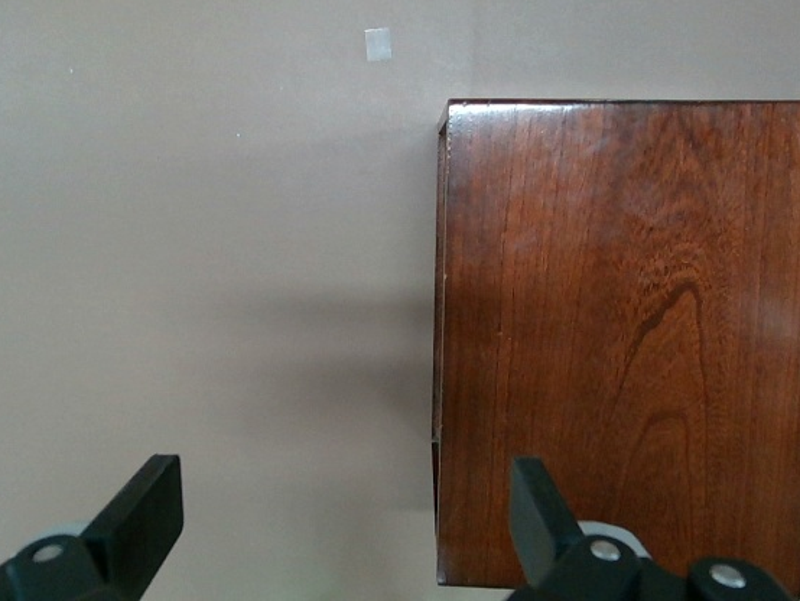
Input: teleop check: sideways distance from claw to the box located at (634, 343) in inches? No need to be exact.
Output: About 7 in right.
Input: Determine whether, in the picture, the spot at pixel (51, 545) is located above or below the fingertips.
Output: The spot at pixel (51, 545) appears below the fingertips in the picture.
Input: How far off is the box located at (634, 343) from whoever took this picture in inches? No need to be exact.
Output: 14 in.
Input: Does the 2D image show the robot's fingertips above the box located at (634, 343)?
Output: No.
